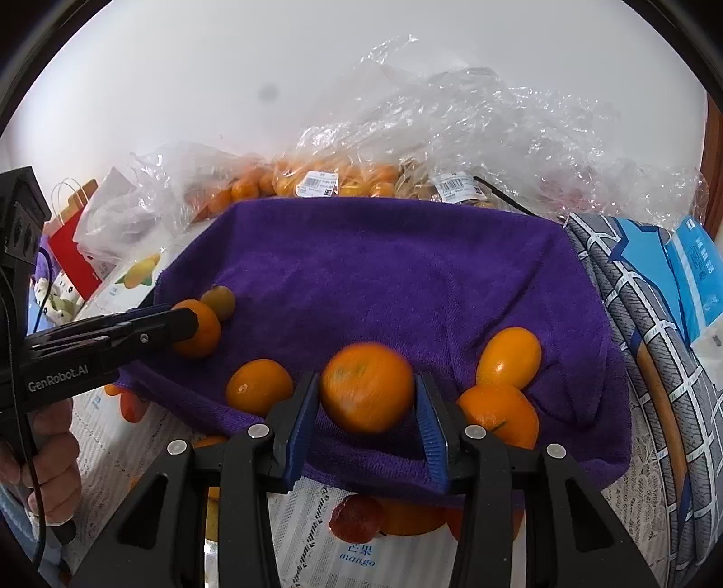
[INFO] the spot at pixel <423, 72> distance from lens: 25.2 centimeters
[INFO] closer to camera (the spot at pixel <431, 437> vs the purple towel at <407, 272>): The spot at pixel <431, 437>
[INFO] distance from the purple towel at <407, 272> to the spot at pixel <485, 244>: 7.1 centimeters
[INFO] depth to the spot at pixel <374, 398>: 10.1 centimeters
